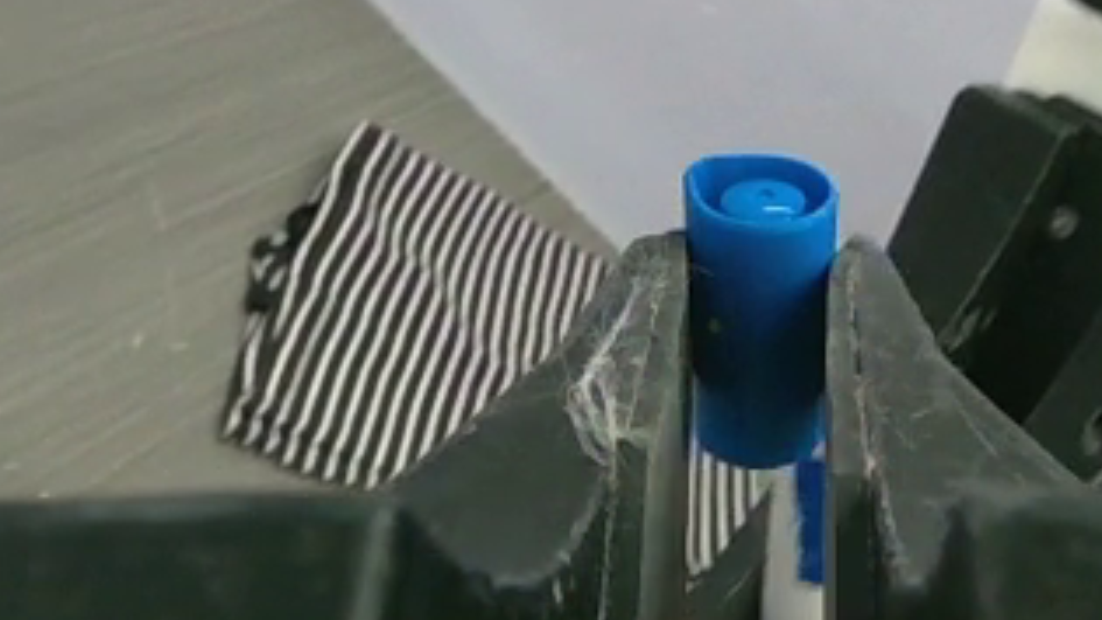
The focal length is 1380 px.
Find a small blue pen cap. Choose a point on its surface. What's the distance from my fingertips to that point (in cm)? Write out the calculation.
Where the fingertips would meet: at (736, 269), depth ≈ 14.9 cm
Small blue pen cap: at (760, 211), depth ≈ 13.7 cm
Forward = object depth − fingertip depth = 13.7 − 14.9 = -1.2 cm
Right of the fingertips ≈ 0.3 cm
Down from the fingertips ≈ -0.7 cm
Straight-line distance = √(forward² + right² + down²) = √((-1.2)² + 0.3² + (-0.7)²) = 1.4 cm
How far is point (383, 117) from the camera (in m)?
0.790
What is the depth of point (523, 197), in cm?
82.1
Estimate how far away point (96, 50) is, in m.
0.693
